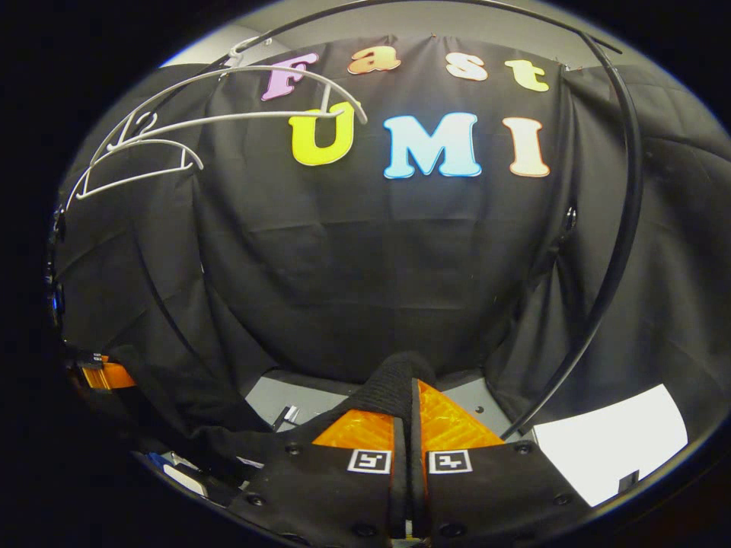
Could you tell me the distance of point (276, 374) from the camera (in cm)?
132.4

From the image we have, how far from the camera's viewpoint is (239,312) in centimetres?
125.0

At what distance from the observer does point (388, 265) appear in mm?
1020

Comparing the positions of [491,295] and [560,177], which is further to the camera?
[491,295]

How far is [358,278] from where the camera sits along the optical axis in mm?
1066

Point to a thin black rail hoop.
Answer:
(624,229)

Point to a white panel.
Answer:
[612,449]

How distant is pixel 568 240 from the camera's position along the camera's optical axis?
689mm

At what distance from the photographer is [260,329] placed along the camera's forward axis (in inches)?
50.64

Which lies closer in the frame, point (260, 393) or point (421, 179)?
point (421, 179)

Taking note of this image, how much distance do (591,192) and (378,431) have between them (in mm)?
1000

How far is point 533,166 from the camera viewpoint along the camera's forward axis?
70.1 centimetres

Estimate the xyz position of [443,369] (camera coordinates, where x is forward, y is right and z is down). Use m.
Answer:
(1.254, 0.431, 0.628)

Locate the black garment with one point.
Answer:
[395, 380]

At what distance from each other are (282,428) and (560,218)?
1.63 metres

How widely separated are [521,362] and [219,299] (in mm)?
1586

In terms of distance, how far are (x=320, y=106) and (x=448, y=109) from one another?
57.0 cm

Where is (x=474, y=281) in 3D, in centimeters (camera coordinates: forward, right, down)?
(99.1, 47.5, 3.9)

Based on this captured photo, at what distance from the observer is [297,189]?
3.212 ft
